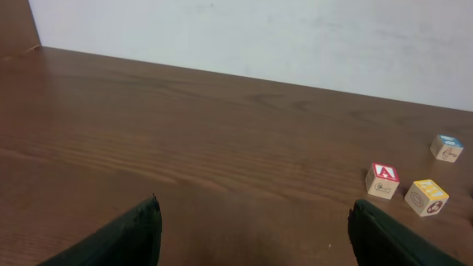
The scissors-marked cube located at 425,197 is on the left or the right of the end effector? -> right
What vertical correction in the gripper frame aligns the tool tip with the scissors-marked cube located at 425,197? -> 0.147 m down
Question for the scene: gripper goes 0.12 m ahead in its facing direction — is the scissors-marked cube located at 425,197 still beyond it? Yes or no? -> Yes
